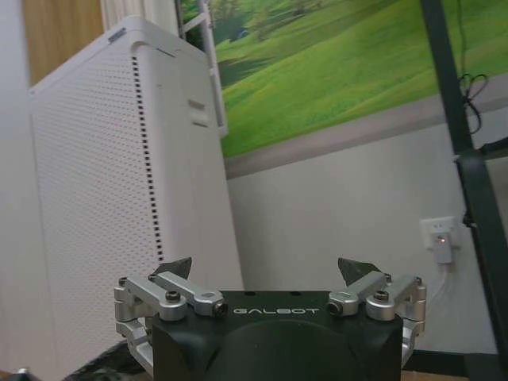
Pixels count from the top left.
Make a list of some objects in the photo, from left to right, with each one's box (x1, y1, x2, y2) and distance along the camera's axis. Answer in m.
white air purifier: [30, 17, 243, 375]; 0.743 m
green landscape picture: [210, 0, 508, 157]; 1.084 m
white wall socket: [420, 217, 460, 250]; 0.835 m
black metal frame: [421, 0, 508, 374]; 0.583 m
white power adapter: [430, 233, 453, 264]; 0.821 m
black cable: [457, 0, 489, 135]; 0.814 m

